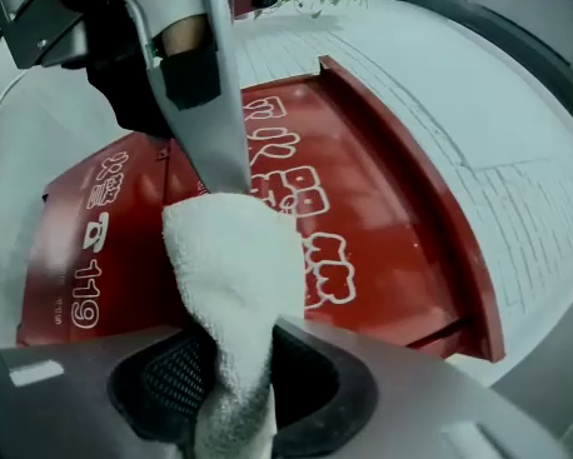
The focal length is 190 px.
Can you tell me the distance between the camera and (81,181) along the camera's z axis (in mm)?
174

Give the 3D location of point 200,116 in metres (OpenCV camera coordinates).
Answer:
(-0.030, -0.042, 0.058)

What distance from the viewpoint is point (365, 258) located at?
0.412 ft

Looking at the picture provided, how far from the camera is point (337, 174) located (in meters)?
0.15

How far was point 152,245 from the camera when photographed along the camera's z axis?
0.445ft

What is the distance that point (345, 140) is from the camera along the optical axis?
166 mm

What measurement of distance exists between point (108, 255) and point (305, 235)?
0.607 ft

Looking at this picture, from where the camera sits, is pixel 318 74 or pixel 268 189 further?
pixel 318 74

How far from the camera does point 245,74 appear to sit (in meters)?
0.65

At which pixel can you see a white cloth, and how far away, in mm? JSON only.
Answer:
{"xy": [229, 264], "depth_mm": 85}

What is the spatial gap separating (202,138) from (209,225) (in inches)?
1.66

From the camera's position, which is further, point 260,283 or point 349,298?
point 349,298

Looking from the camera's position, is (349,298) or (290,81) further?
(290,81)

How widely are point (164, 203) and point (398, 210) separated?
20.0 centimetres

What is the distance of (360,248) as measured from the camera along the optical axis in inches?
5.05

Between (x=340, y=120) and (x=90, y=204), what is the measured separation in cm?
31.0

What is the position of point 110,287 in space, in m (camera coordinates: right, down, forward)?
(-0.155, 0.055, 0.120)

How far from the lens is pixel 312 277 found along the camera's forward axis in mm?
122
